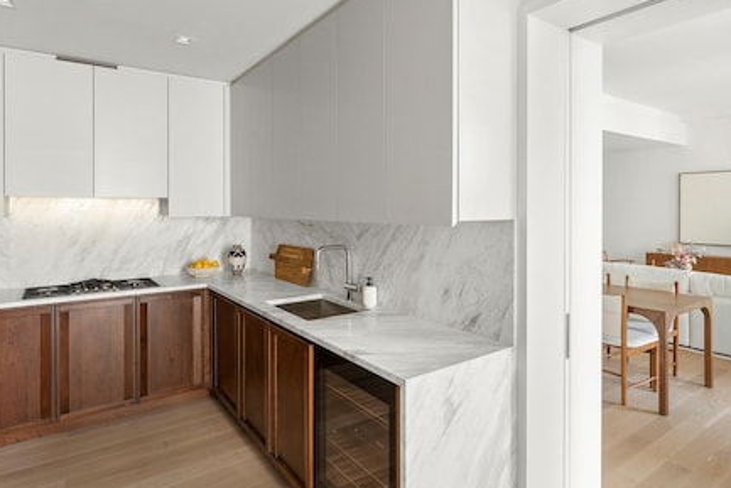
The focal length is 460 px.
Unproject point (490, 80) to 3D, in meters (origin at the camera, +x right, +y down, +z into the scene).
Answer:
(0.47, -0.63, 1.74)

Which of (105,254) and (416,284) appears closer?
(416,284)

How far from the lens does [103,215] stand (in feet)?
11.1

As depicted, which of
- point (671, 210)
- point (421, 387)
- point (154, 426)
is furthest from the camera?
point (671, 210)

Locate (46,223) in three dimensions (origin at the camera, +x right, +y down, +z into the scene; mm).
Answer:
(-2275, -151, 3160)

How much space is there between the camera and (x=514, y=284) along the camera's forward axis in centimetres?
188

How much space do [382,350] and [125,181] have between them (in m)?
2.35

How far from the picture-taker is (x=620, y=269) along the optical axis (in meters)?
4.59

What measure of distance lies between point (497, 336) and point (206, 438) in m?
1.90

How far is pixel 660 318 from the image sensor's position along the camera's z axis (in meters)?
3.38

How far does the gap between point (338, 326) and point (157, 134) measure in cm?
213

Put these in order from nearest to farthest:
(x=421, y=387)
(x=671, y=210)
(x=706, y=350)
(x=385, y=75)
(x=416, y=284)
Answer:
(x=421, y=387), (x=385, y=75), (x=416, y=284), (x=706, y=350), (x=671, y=210)

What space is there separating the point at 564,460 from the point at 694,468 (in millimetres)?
1130

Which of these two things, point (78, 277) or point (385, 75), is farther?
point (78, 277)

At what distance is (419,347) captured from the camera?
196 cm

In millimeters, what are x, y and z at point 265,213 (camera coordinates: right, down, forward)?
(-678, -214, 3067)

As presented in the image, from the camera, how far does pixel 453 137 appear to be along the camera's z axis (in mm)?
1636

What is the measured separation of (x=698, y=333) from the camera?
4.57 metres

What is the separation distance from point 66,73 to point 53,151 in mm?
526

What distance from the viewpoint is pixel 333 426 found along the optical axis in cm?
205

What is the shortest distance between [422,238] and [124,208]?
2414 millimetres

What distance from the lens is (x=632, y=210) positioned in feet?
24.9

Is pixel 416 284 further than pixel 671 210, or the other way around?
pixel 671 210
